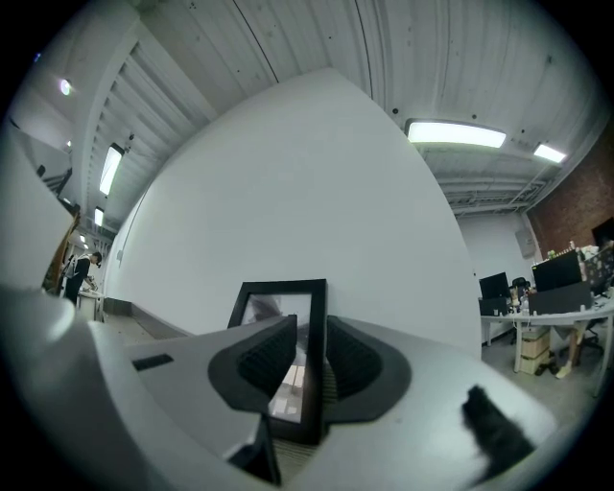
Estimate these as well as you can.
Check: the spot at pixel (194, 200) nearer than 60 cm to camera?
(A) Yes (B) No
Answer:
A
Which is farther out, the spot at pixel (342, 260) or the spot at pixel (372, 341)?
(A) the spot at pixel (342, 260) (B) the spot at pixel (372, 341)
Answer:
A
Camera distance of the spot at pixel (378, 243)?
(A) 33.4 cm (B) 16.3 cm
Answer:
B
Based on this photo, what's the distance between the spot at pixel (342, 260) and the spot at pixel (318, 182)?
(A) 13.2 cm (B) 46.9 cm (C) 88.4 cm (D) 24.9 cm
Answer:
A
